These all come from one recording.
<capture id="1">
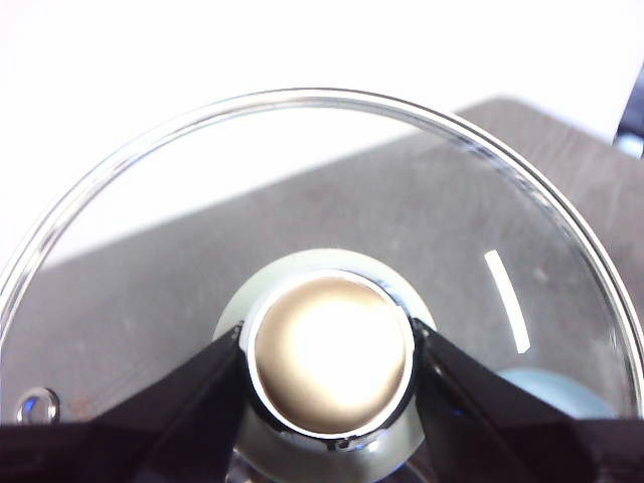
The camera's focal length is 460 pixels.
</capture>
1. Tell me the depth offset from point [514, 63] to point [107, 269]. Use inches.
Approx. -15.3 in
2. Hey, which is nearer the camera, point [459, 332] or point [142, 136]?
Point [142, 136]
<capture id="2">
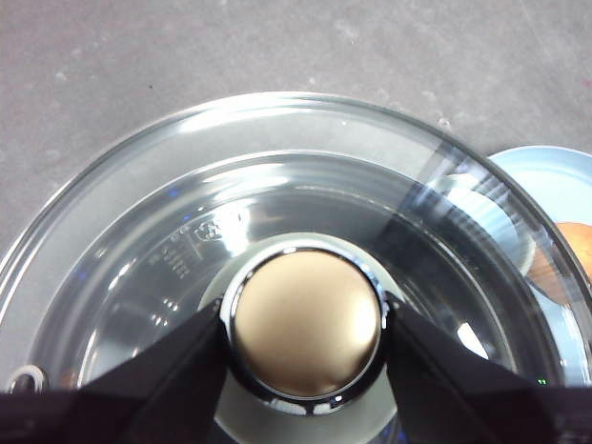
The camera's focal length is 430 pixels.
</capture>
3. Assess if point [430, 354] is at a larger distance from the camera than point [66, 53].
No
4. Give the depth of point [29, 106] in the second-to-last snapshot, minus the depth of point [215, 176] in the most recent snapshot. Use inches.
16.3 in
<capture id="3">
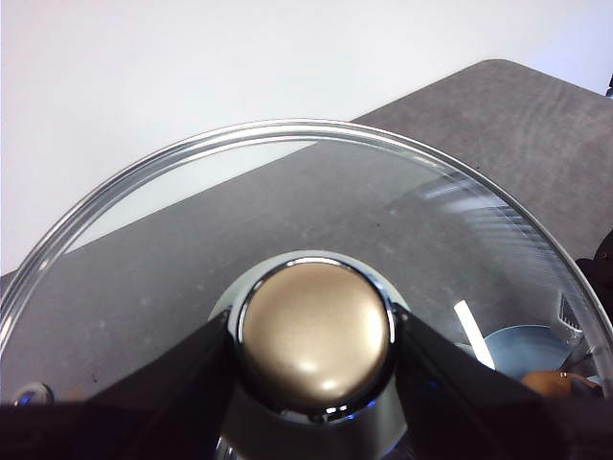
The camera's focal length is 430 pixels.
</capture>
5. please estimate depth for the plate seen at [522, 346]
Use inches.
Approx. 20.8 in
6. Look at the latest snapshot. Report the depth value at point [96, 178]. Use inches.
Approx. 27.8 in
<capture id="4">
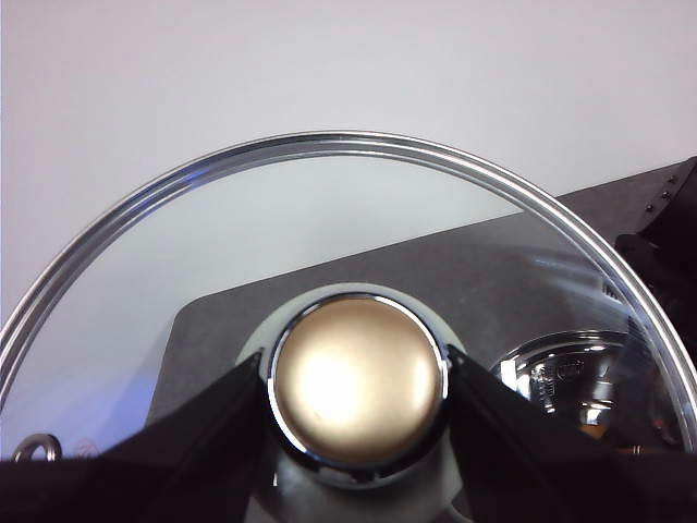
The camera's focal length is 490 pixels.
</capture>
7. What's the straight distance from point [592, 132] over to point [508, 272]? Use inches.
Approx. 13.7 in
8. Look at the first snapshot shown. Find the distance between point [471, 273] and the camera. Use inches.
Approx. 27.9 in
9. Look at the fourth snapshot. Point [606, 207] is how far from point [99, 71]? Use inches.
Approx. 34.4 in
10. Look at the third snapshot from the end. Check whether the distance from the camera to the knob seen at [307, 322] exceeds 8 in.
No
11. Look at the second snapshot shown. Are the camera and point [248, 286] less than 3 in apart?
No
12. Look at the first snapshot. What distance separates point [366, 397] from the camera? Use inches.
Approx. 3.8 in
